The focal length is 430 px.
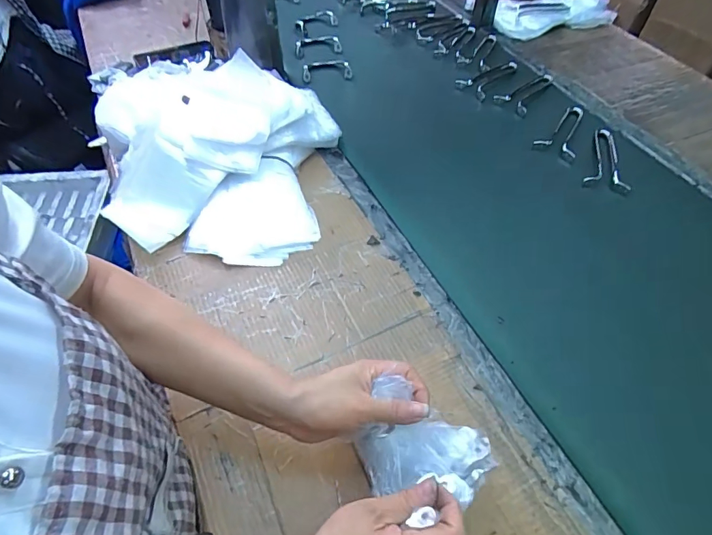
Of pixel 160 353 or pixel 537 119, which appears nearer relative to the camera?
pixel 160 353

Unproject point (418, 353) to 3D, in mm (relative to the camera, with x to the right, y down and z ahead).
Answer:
(74, 102, 513)

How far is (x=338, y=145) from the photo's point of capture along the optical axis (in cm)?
75.7

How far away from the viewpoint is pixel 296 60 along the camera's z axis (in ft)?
3.062

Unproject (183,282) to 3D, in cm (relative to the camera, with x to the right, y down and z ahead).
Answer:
(-23.0, 2.1, 57.8)

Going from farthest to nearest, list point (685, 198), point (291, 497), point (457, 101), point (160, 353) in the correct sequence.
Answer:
1. point (457, 101)
2. point (685, 198)
3. point (291, 497)
4. point (160, 353)

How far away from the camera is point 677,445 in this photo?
1.869 ft

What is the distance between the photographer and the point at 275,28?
0.828 metres

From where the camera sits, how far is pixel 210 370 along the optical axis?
14.90 inches

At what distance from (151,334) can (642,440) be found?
63.6 cm

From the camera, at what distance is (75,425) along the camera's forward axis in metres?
0.229

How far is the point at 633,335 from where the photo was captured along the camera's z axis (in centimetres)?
61.9

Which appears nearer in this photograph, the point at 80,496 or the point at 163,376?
the point at 80,496

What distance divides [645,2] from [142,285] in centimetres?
246.7

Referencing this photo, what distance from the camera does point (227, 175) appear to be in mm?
625

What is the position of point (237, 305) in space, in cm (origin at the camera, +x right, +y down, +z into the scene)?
(-15.2, 4.8, 55.3)

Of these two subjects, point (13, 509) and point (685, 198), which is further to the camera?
point (685, 198)

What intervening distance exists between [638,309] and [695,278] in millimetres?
97

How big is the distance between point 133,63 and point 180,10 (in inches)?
11.02

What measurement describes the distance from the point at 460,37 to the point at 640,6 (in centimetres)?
157.4

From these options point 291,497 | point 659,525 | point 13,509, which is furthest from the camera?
point 659,525

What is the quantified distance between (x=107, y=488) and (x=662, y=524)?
647 mm

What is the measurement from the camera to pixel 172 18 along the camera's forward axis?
109.4 centimetres
